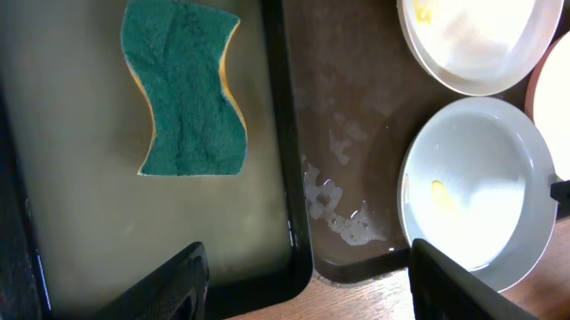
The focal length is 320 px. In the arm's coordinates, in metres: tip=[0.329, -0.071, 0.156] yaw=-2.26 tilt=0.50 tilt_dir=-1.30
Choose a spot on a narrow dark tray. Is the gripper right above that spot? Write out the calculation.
Narrow dark tray: pixel (244, 296)
Where the gripper would land: (247, 178)
Error right in the image ≈ -0.004 m
Error up in the image ≈ -0.090 m
Image right, in the arm's axes = (cos(yaw), sin(yaw)) = (cos(-2.26), sin(-2.26)) = (-0.636, -0.772)
Image up, in the arm's axes = (-sin(yaw), cos(yaw)) = (0.772, -0.636)
Move = error right × image right + error up × image up = -0.004 × (-0.636, -0.772) + (-0.090) × (0.772, -0.636) = (-0.067, 0.060) m
New position = tip + move = (0.329, -0.071) + (-0.067, 0.060) = (0.262, -0.011) m
Distance to move = √((-0.067)² + 0.060²) = 0.090 m
Lined up (within 0.02 m)? 0.090 ≥ 0.02, so no
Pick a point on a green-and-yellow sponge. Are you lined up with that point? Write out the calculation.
Green-and-yellow sponge: pixel (177, 31)
Where the gripper would land: (247, 178)
Error right in the image ≈ -0.048 m
Error up in the image ≈ 0.101 m
Image right, in the arm's axes = (cos(yaw), sin(yaw)) = (cos(-2.26), sin(-2.26)) = (-0.636, -0.772)
Image up, in the arm's axes = (-sin(yaw), cos(yaw)) = (0.772, -0.636)
Move = error right × image right + error up × image up = -0.048 × (-0.636, -0.772) + 0.101 × (0.772, -0.636) = (0.109, -0.027) m
New position = tip + move = (0.329, -0.071) + (0.109, -0.027) = (0.438, -0.098) m
Distance to move = √(0.109² + (-0.027)²) = 0.112 m
Lined up (within 0.02 m)? 0.112 ≥ 0.02, so no
